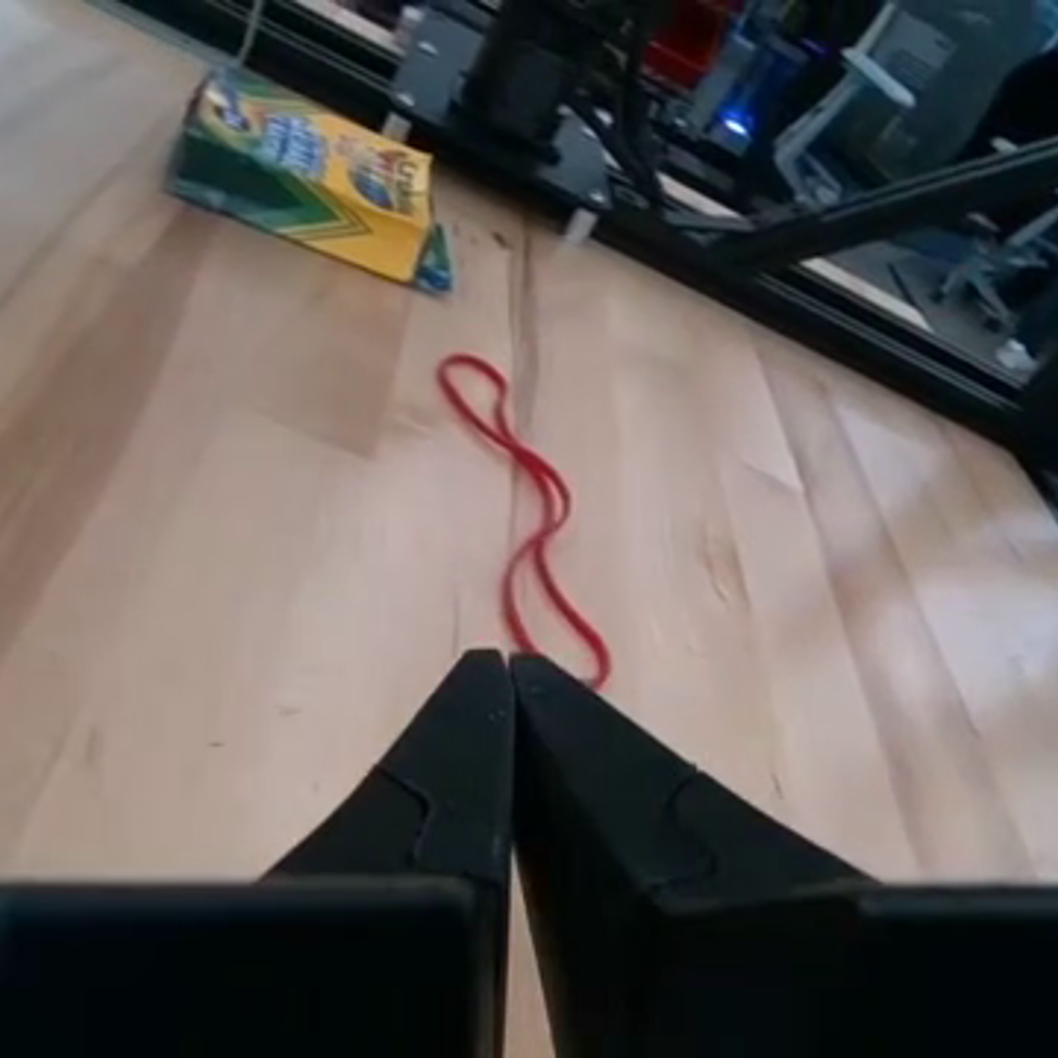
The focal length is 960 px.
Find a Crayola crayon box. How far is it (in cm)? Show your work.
Location: (280, 166)
Opposite edges: (185, 123), (432, 218)
Size in pixels = √((432 − 185)² + (218 − 123)²) = 265 px
Actual size ≈ 9.9 cm
Depth = focal length × actual size / size in pixels = 960 × 9.9 / 265 = 35.9 cm
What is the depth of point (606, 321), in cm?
44.3
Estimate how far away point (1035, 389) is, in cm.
55.4
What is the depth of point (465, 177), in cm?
49.1
